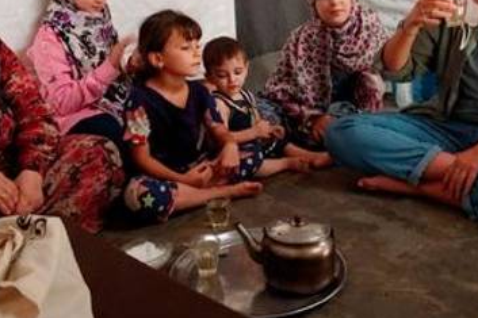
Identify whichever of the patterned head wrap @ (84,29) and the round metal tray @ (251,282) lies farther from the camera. patterned head wrap
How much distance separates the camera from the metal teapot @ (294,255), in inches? 46.5
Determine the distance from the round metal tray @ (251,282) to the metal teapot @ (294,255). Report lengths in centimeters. 15.5
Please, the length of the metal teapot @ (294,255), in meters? 0.204
